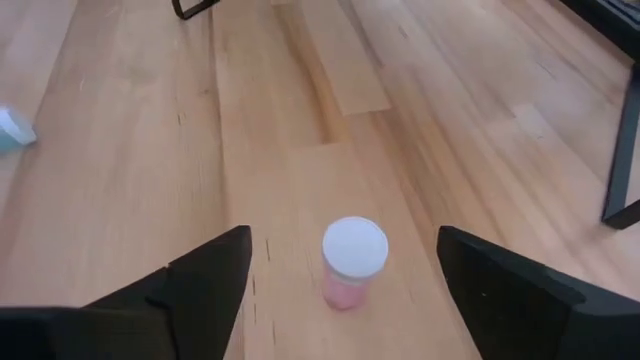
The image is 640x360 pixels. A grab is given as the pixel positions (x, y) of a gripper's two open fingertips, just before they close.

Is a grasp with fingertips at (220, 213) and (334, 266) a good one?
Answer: No

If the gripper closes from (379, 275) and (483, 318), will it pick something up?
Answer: No

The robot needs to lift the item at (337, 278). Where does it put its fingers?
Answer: [[298, 255], [396, 289]]

